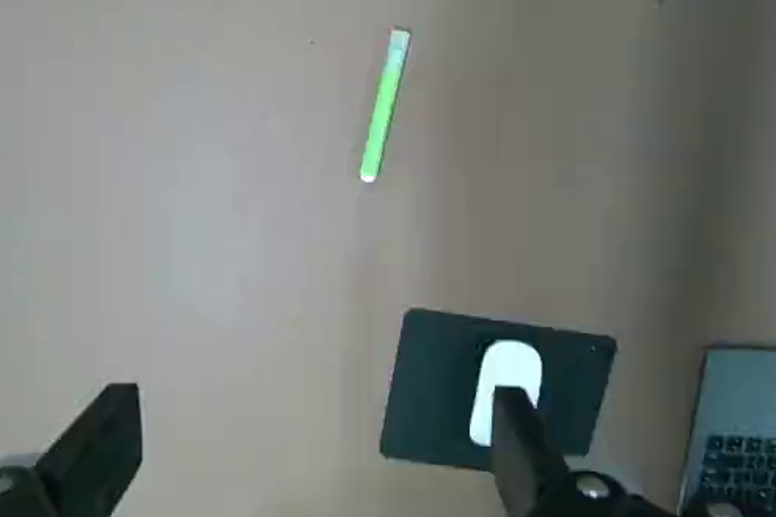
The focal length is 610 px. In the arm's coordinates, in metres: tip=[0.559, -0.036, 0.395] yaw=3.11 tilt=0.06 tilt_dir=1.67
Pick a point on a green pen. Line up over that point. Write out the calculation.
Green pen: at (390, 79)
Spot straight below the gripper: (347, 169)
Error right in the image ≈ 0.037 m
Error up in the image ≈ 0.080 m
Image right, in the arm's axes = (cos(yaw), sin(yaw)) = (cos(3.11), sin(3.11)) = (-1.000, 0.032)
Image up, in the arm's axes = (-sin(yaw), cos(yaw)) = (-0.032, -1.000)
Move = error right × image right + error up × image up = 0.037 × (-1.000, 0.032) + 0.080 × (-0.032, -1.000) = (-0.040, -0.079) m
New position = tip + move = (0.559, -0.036) + (-0.040, -0.079) = (0.519, -0.115) m
Distance to move = √((-0.040)² + (-0.079)²) = 0.089 m
Lined up to begin with (within 0.02 m)? 0.089 ≥ 0.02, so no
